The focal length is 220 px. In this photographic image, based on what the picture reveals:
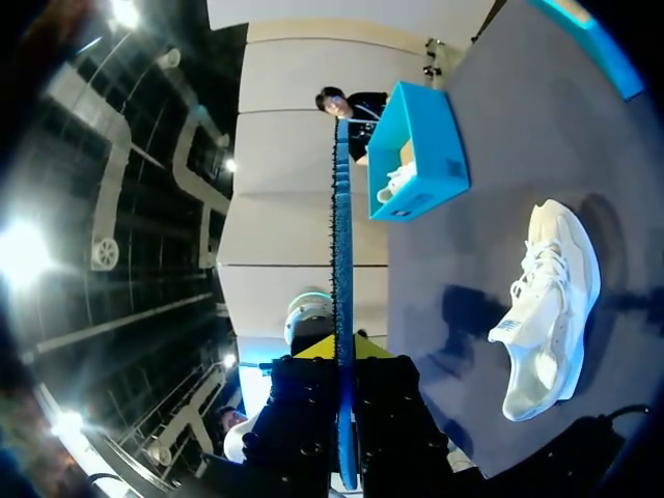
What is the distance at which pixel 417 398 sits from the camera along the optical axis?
0.207 ft

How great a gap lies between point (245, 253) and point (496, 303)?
1.684 metres

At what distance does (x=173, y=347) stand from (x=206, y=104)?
582.4 centimetres

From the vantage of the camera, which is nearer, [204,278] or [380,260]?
[380,260]

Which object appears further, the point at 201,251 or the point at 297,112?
the point at 201,251

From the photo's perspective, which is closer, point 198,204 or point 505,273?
point 505,273

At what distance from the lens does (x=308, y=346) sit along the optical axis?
0.228 metres

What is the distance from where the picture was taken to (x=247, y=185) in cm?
183.0

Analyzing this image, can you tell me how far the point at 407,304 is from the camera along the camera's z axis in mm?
765

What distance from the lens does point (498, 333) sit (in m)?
0.166

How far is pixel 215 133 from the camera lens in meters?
4.296

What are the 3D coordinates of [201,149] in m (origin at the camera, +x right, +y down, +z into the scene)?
(-3.577, -2.609, 4.087)

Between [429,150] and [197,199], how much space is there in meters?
5.714

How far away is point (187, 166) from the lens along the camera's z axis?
147.01 inches

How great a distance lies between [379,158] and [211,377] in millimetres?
7218

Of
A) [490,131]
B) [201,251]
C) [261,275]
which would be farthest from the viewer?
[201,251]

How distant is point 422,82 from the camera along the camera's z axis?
1.624 m

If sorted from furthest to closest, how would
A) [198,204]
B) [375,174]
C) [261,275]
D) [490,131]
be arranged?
1. [198,204]
2. [261,275]
3. [375,174]
4. [490,131]

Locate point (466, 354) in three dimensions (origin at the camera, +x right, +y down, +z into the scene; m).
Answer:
(0.275, 0.227, 0.409)

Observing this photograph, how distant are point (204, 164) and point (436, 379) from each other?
6.017m

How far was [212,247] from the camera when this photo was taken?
5256mm

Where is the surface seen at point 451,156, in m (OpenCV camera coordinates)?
(0.236, -0.221, 0.412)

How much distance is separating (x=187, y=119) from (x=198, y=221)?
257.4cm
